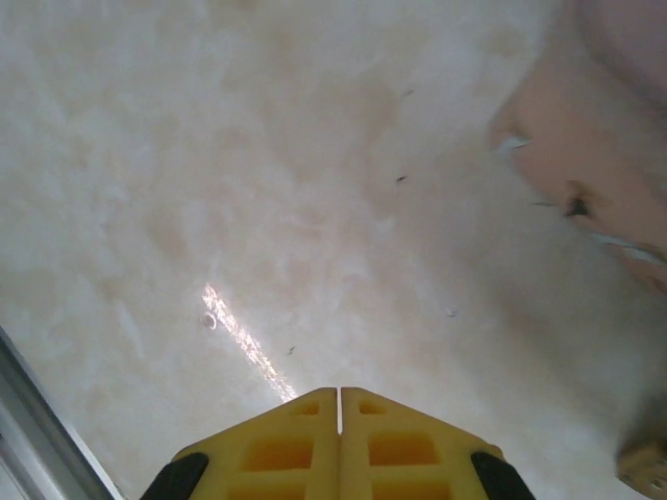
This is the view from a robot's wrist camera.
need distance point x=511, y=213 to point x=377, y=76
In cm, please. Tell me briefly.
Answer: Point x=511, y=213 and point x=377, y=76 sit about 8cm from each other.
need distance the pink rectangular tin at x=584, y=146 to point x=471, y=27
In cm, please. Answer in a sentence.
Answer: The pink rectangular tin at x=584, y=146 and point x=471, y=27 sit about 9cm from each other.
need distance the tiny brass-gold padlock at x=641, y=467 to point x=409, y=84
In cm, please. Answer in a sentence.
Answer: The tiny brass-gold padlock at x=641, y=467 and point x=409, y=84 sit about 17cm from each other.
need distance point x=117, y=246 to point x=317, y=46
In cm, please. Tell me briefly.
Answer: Point x=117, y=246 and point x=317, y=46 sit about 13cm from each other.
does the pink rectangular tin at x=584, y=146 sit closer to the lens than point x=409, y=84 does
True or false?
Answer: True.
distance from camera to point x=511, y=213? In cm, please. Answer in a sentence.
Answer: Seen from the camera, point x=511, y=213 lies at a depth of 16cm.
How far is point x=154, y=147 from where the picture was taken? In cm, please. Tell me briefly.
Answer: Judging by eye, point x=154, y=147 is 19cm from the camera.
